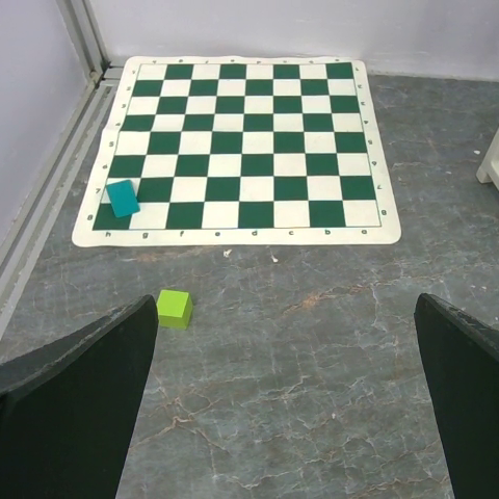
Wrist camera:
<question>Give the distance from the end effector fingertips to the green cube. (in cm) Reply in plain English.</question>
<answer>From the end effector fingertips to the green cube it is 25.6 cm.</answer>
